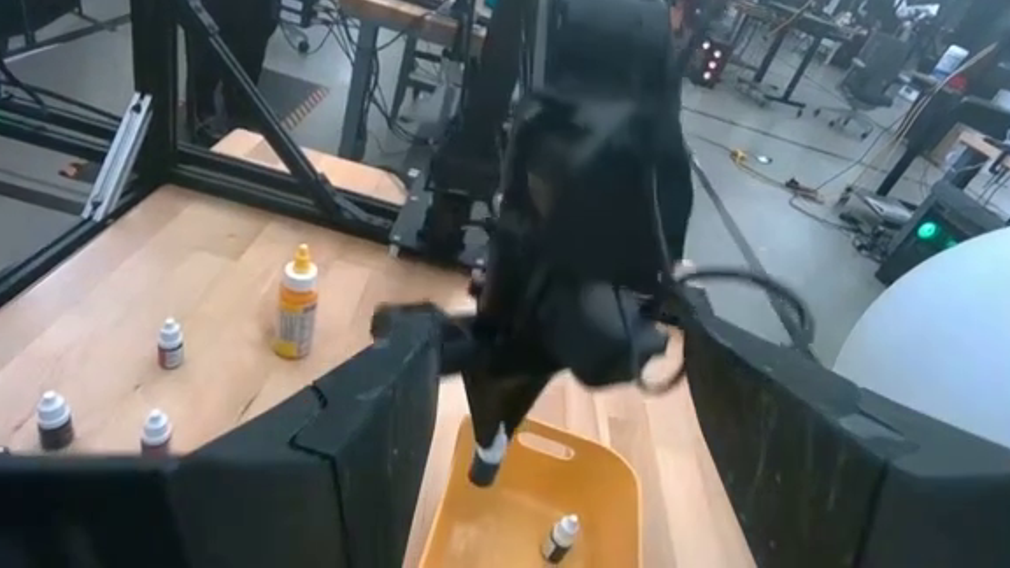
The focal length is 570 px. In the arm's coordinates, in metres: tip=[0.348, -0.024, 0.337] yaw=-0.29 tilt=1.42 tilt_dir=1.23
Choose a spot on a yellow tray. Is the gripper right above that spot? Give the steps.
Yellow tray: at (563, 477)
Where the gripper would land: below the image
Offset right in the image ≈ 0.141 m
Offset up in the image ≈ 0.232 m
Image right, in the arm's axes = (cos(yaw), sin(yaw)) = (cos(-0.29), sin(-0.29)) = (0.958, -0.286)
Image up, in the arm's axes = (-sin(yaw), cos(yaw)) = (0.286, 0.958)
Move = offset right × image right + offset up × image up = 0.141 × (0.958, -0.286) + 0.232 × (0.286, 0.958) = (0.201, 0.182) m
Goal = tip + move = (0.348, -0.024) + (0.201, 0.182) = (0.549, 0.158) m
Length of the move = √(0.201² + 0.182²) = 0.271 m
Lined up (within 0.02 m)? 0.271 ≥ 0.02, so no
